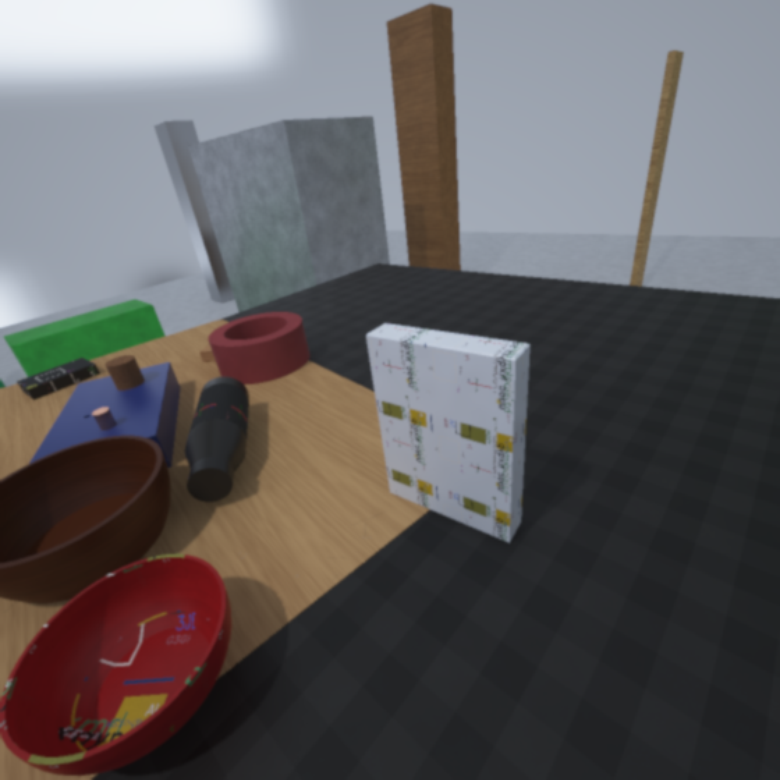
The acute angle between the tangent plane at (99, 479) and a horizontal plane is 69°.
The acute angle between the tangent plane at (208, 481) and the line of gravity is 0°.
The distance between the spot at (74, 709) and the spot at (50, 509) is 170 millimeters.
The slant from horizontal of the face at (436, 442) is 90°.
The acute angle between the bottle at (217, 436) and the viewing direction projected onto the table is 11°.
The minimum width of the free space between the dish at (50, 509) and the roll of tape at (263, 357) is 164 millimeters.
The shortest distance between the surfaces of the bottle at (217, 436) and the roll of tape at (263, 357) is 64 millimeters.
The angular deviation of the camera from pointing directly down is 61°.
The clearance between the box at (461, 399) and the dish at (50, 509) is 148 millimeters.
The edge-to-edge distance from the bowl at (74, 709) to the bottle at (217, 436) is 72 millimeters.
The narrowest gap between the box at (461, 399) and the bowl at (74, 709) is 119 millimeters.
